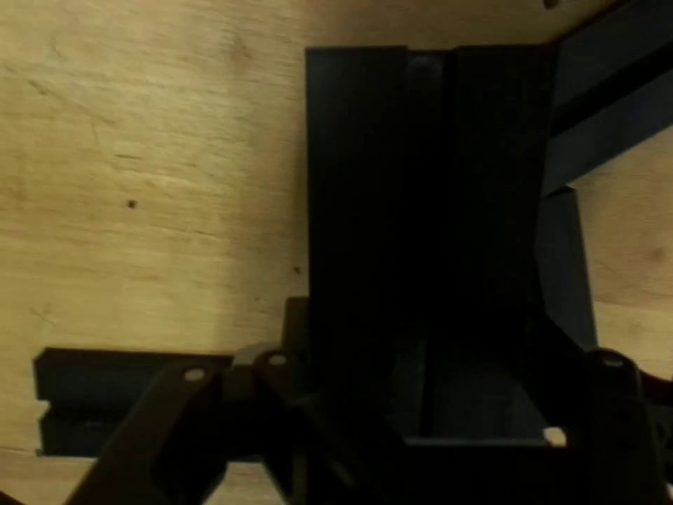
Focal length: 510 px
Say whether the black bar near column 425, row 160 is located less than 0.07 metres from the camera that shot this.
No
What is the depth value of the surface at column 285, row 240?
27.3 centimetres
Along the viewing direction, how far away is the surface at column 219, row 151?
25.5 centimetres
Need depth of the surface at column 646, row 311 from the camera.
30.4 centimetres
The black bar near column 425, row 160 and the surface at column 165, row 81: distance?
15.3 centimetres
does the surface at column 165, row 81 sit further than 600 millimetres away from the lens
No
